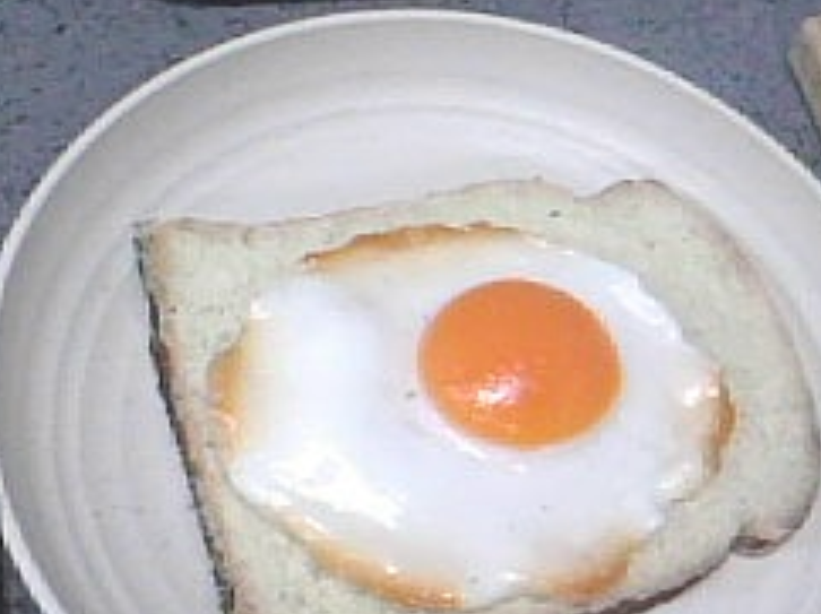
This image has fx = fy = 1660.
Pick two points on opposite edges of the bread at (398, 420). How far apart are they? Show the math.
Actual size ≈ 13.5 cm
Endpoints: (189, 479), (778, 314)
Size in the image = √((778 - 189)² + (479 - 314)²) = 612 px
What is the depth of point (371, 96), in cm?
39.6
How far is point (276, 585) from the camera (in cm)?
31.0
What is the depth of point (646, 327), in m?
0.357
